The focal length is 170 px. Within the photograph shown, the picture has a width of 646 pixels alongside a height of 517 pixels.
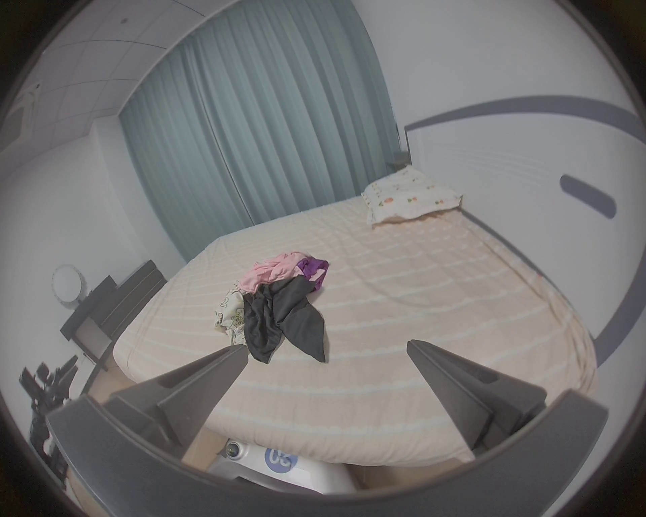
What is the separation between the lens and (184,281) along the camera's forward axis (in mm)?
1023

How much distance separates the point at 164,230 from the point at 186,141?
4.868 ft

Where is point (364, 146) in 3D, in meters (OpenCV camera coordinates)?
(0.391, -1.043, 1.415)

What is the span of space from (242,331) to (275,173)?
159.5cm

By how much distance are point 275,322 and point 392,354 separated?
1.015 feet

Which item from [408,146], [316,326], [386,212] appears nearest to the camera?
[316,326]

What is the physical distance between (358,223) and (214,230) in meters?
2.010

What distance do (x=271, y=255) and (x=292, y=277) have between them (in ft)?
1.204

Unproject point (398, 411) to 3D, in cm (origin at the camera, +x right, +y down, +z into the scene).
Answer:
(13.0, 25.7, 22.1)

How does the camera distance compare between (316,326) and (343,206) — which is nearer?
(316,326)

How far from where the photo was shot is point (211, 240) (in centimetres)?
216.7

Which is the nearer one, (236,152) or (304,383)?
(304,383)

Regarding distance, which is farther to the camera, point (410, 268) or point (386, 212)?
point (386, 212)

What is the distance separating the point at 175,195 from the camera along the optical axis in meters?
1.818

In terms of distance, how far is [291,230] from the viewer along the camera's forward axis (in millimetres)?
1133

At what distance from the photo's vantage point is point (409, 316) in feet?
1.223

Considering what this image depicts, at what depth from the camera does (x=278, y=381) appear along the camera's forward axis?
33.5 centimetres

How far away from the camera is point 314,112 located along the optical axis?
1268 mm

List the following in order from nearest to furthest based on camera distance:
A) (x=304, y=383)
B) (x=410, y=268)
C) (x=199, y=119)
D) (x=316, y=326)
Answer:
1. (x=304, y=383)
2. (x=316, y=326)
3. (x=410, y=268)
4. (x=199, y=119)

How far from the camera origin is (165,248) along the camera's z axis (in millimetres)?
2115

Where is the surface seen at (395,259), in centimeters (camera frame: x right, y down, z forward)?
(24.9, 0.0, 56.2)

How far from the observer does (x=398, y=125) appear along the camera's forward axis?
3.862 ft

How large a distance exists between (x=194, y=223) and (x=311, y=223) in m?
1.927
